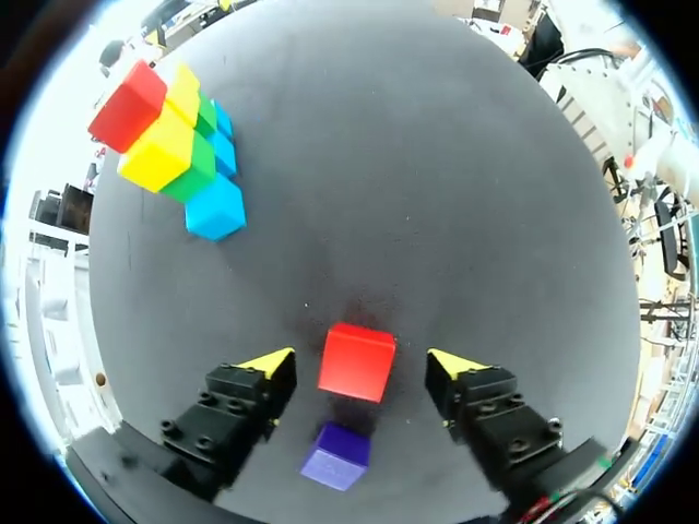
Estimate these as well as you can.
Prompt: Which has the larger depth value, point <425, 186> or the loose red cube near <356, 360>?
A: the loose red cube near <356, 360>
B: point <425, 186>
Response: B

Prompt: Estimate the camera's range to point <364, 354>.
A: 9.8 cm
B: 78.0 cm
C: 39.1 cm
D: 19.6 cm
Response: A

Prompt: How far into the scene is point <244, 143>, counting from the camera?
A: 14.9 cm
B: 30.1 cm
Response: A

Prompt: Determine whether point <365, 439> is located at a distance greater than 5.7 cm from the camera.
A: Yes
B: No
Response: A

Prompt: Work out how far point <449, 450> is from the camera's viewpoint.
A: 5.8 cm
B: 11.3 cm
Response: B

